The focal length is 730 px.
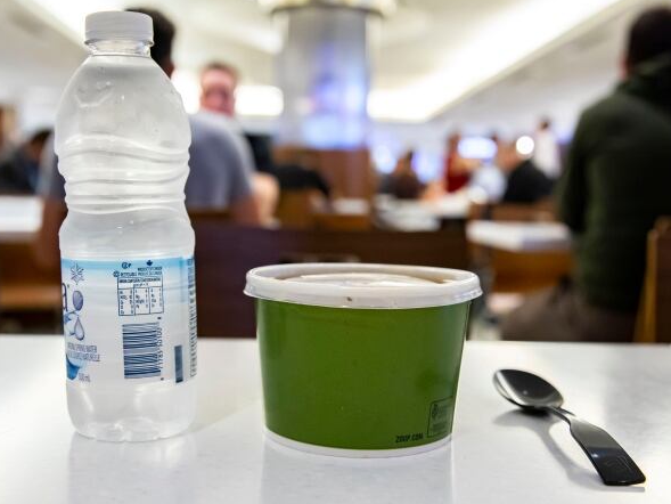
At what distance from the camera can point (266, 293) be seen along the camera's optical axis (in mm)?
556

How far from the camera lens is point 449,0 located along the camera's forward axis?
7880 millimetres

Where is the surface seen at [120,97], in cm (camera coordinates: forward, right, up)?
(63, -19, 13)

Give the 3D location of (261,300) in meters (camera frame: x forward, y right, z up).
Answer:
(0.57, -0.06, -0.04)

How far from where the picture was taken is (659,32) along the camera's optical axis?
217 centimetres

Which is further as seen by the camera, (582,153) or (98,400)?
(582,153)

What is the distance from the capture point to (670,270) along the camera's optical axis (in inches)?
52.5

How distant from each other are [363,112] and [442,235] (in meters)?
7.26

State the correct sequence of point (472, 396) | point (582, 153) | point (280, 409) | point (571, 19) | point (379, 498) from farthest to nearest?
point (571, 19) > point (582, 153) > point (472, 396) > point (280, 409) > point (379, 498)

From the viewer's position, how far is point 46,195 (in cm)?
215

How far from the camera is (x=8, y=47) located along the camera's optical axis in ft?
31.1

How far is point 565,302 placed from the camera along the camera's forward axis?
223cm

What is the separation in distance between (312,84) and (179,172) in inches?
304

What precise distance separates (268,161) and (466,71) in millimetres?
8709

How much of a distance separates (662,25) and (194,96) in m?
14.1

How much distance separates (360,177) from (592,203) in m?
4.83

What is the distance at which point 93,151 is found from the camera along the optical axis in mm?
620

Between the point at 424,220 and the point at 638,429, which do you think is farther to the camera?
the point at 424,220

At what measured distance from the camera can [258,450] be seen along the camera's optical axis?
0.54m

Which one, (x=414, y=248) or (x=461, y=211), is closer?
(x=414, y=248)

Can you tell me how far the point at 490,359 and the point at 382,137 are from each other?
21.0 metres

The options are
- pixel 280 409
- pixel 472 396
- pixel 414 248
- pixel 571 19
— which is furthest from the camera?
pixel 571 19

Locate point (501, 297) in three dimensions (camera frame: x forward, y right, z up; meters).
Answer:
(2.93, 0.66, -0.18)
